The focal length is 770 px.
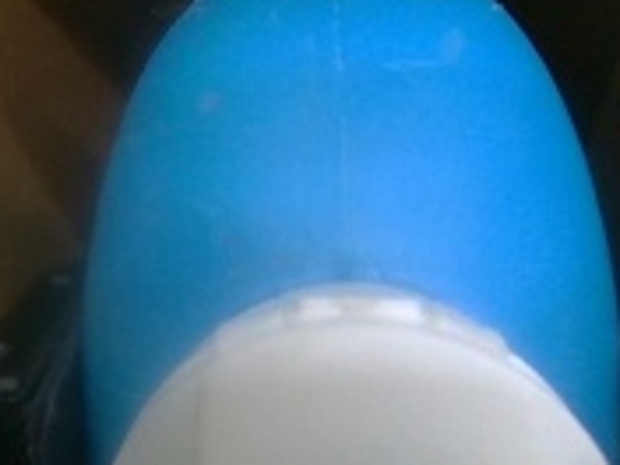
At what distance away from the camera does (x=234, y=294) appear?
0.07m

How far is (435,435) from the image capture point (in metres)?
0.06

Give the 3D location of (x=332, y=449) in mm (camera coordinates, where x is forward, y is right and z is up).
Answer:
(56, 2, -16)

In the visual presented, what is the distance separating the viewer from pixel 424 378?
58mm

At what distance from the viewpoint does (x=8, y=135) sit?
9.3 centimetres

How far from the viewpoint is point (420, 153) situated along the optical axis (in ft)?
0.24

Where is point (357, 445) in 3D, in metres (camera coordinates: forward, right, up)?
(0.056, 0.003, -0.016)

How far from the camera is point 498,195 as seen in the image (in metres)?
0.08

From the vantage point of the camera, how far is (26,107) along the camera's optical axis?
0.328ft

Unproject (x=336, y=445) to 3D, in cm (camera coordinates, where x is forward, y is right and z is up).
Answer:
(5.6, 0.2, -1.6)

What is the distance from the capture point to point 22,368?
7.0cm

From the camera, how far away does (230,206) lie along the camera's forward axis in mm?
73
